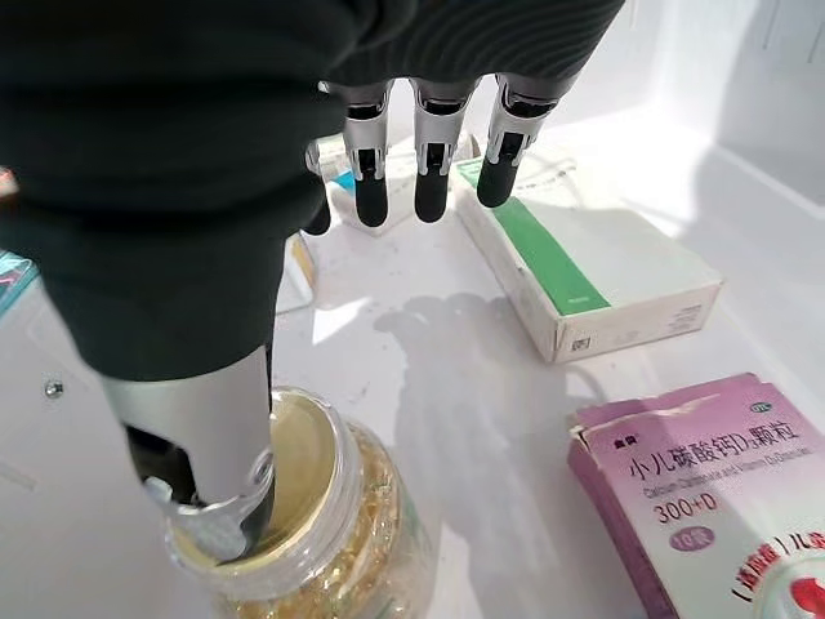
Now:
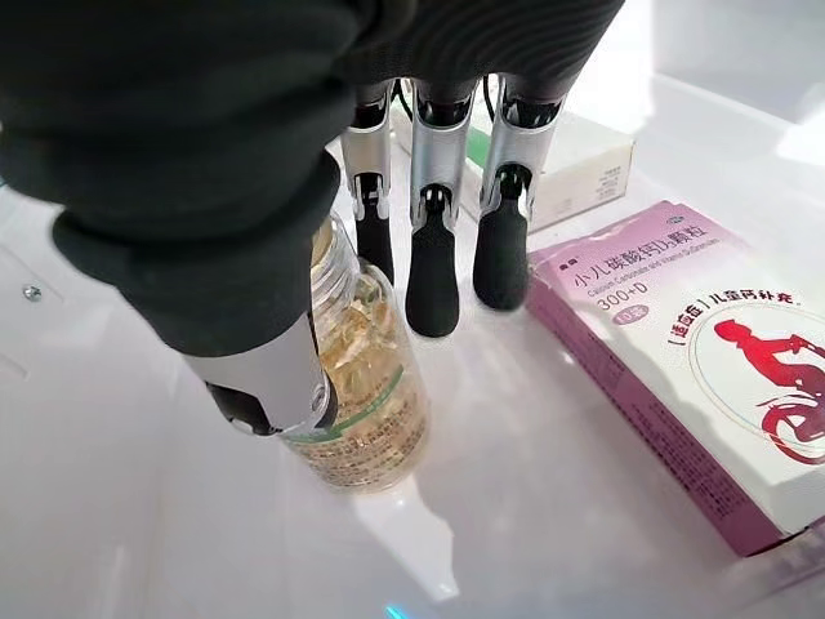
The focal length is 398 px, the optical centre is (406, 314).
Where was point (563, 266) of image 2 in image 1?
[619, 442]
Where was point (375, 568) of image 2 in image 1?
out of view
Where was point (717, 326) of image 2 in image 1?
[794, 585]
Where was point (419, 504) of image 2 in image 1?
out of view
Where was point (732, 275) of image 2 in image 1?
[820, 509]
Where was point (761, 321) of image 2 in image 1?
out of view
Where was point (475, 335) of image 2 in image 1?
[506, 492]
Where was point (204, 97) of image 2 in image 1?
on the gripper
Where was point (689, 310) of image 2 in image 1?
[762, 550]
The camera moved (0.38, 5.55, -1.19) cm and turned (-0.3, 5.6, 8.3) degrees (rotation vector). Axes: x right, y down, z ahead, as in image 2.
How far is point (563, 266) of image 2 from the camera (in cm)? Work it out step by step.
Same point in image 1: (619, 442)
Lens distortion: small
With the camera's turn undone = (619, 442) rotated by (0.3, -5.6, -8.3) degrees = (586, 406)
Disparity in y = 406 - 266 = 140 px
Pixels from centre = 406 - 314 = 92 px
Depth = (focal length * move down - pixels from centre * move ahead) / disparity = (398 * 5.55 - 92 * (-1.19)) / 140 = (2208.9 - (-109.48)) / 140 = 2318.38 / 140 = 16.6 cm
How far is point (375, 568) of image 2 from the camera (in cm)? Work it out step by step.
Same point in image 1: out of view, so can't triangulate
Estimated depth ~ 12.7 cm
